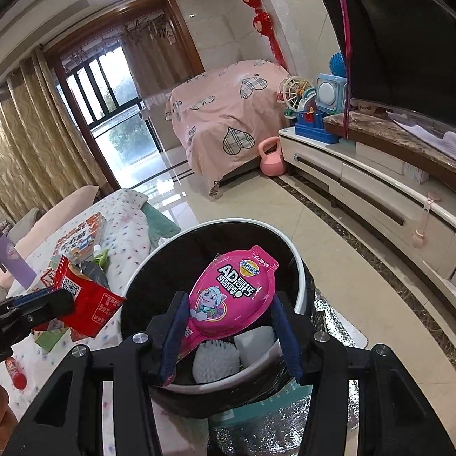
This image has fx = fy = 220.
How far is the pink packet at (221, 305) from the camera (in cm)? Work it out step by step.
Actual size ≈ 3.9 cm
Edge pixels: (197, 280), (244, 328)
Apparent size = √((244 − 197)² + (328 − 280)²) = 67 px
Distance = focal length × actual size ÷ apparent size = 220 × 3.9 ÷ 67 = 12.8 cm
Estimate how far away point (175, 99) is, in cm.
162.0
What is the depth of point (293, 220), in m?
1.019
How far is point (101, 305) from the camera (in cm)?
14.6
